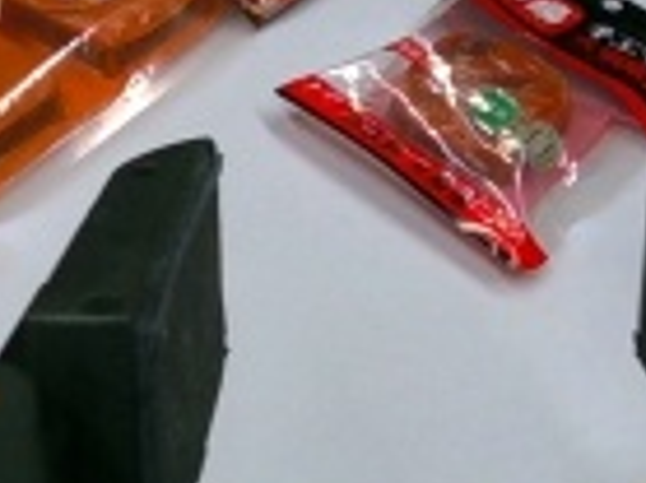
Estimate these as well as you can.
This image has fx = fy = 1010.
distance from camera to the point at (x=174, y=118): 14.1 inches
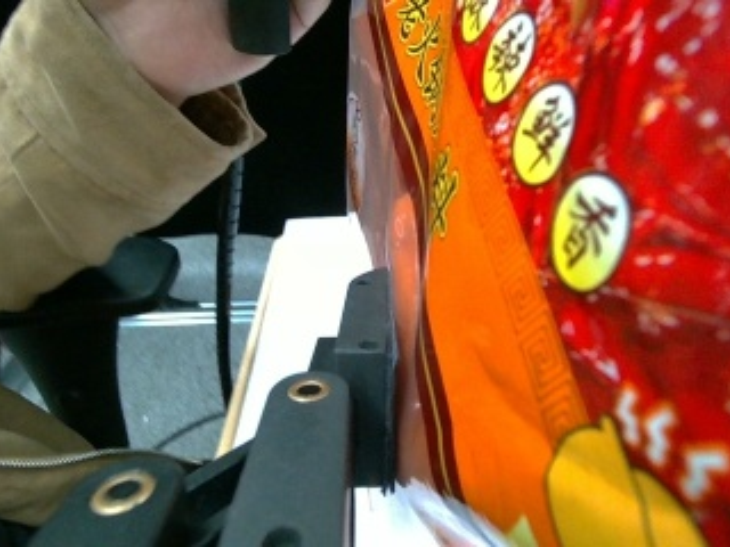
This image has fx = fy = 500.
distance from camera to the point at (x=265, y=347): 13.8 inches
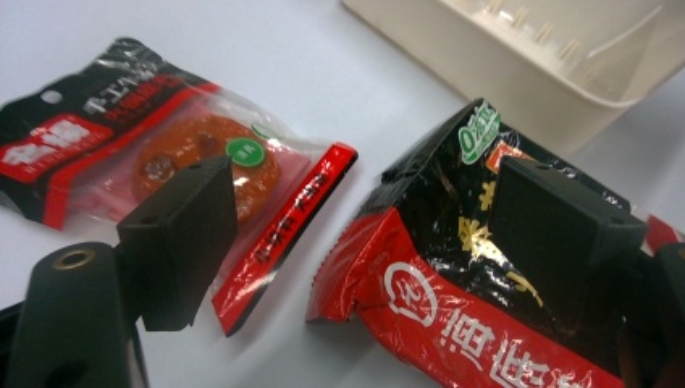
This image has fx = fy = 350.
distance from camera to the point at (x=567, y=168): 7.2 inches
